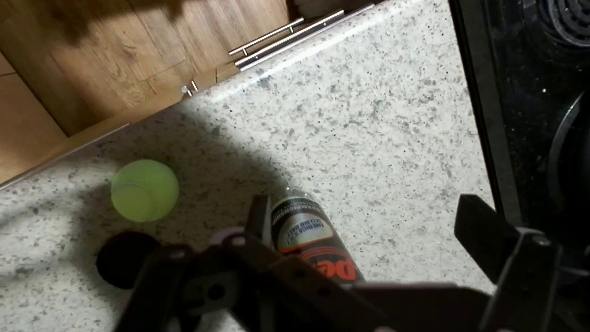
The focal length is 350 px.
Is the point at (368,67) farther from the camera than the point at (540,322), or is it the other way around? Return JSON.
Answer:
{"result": "point at (368,67)"}
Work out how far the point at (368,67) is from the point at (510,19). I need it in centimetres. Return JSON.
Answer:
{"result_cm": 16.2}
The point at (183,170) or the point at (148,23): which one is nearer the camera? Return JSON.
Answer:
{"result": "point at (183,170)"}
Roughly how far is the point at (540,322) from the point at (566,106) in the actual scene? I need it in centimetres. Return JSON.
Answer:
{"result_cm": 49.6}
